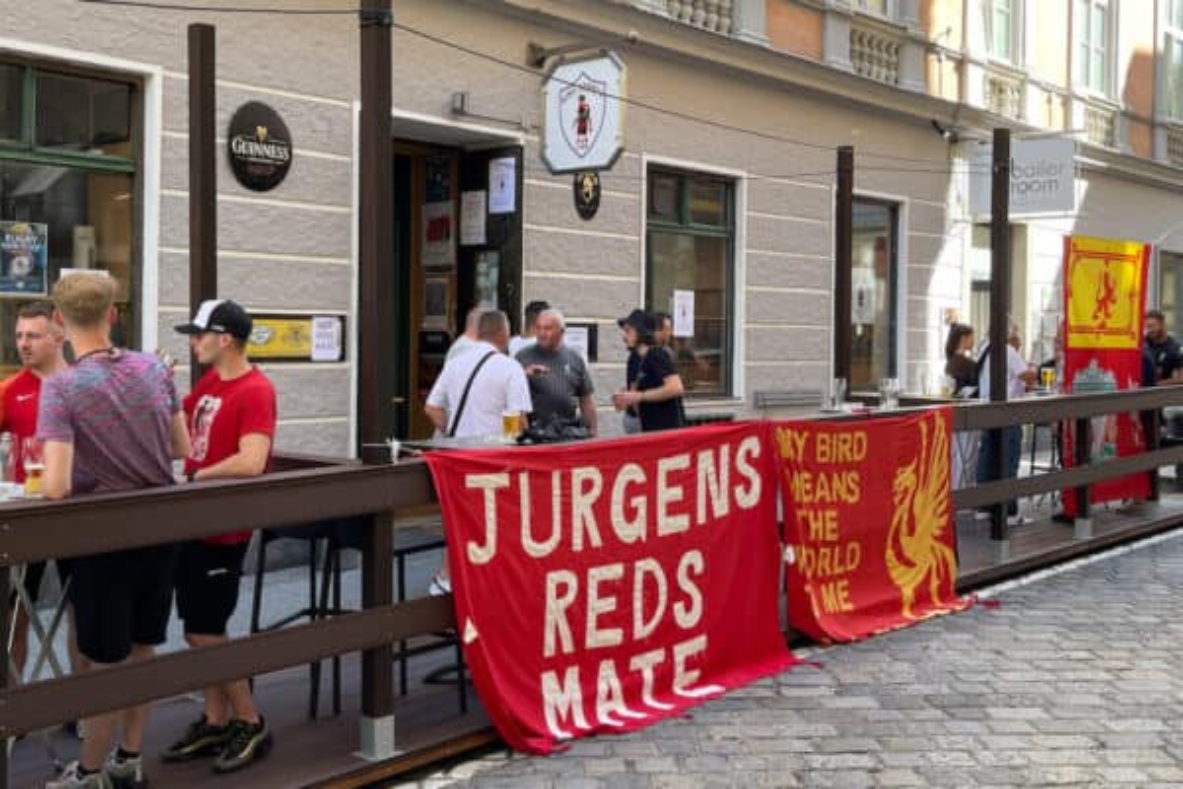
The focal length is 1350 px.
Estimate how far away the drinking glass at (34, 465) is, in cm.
425.0
